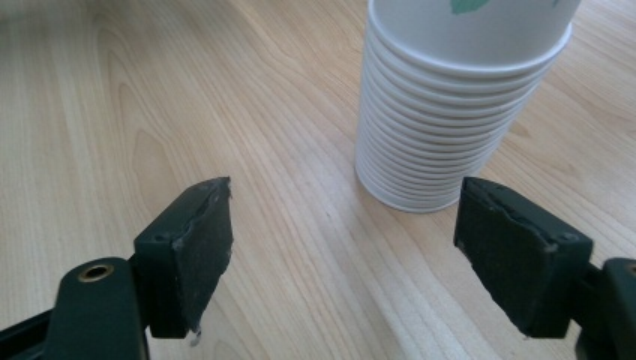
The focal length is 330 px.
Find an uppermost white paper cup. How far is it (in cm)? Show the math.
Pixel: (471, 36)
Opposite edges: (386, 37), (563, 37)
Span in the image = 563 − 386 = 177 px
Real span ≈ 5.7 cm
Distance = focal length × real span / span in the image = 330 × 5.7 / 177 = 10.6 cm
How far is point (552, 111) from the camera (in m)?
0.223
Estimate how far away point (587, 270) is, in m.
0.065
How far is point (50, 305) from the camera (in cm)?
17.2
